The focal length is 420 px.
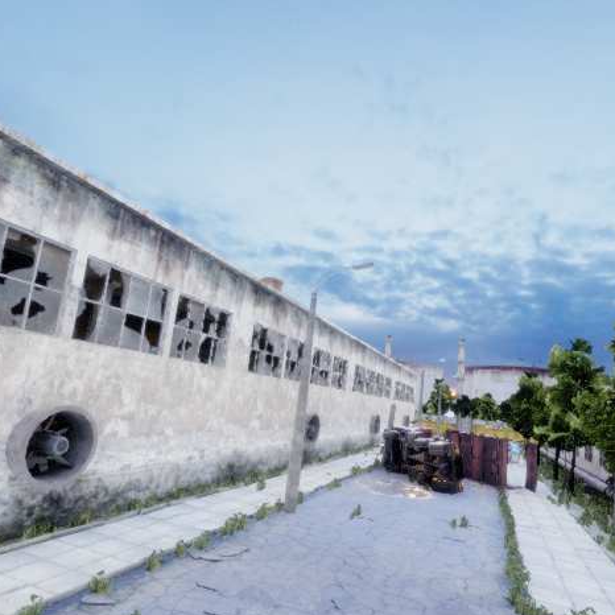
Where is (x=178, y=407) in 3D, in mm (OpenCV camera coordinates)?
(-5058, 4056, 16847)

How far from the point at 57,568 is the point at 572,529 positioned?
63.2 feet

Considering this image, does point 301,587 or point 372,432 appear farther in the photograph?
point 372,432

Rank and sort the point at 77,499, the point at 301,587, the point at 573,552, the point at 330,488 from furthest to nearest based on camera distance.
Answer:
the point at 330,488, the point at 573,552, the point at 77,499, the point at 301,587

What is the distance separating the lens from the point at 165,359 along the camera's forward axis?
638 inches

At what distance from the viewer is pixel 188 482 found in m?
17.3

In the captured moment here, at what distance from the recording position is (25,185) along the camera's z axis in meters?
11.7

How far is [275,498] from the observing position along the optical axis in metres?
18.0

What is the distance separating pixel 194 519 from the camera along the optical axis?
46.3ft

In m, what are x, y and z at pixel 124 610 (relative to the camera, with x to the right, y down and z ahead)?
(-3.56, 5.96, 8.08)

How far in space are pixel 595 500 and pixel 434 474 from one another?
9.64 meters

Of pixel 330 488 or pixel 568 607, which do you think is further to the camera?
pixel 330 488

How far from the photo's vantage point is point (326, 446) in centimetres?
3174

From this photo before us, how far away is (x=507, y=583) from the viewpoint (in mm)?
10728

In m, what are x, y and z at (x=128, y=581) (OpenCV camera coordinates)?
(-3.90, 6.05, 9.10)

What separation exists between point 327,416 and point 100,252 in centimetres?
2230

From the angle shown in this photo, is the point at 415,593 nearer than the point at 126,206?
Yes

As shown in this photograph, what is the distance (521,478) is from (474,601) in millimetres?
26153

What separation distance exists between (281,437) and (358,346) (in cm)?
1561

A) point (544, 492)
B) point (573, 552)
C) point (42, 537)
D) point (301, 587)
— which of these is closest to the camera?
point (301, 587)

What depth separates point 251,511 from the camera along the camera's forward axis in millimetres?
15680

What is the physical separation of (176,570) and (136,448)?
5.80 m

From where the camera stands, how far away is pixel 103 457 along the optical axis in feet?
44.9
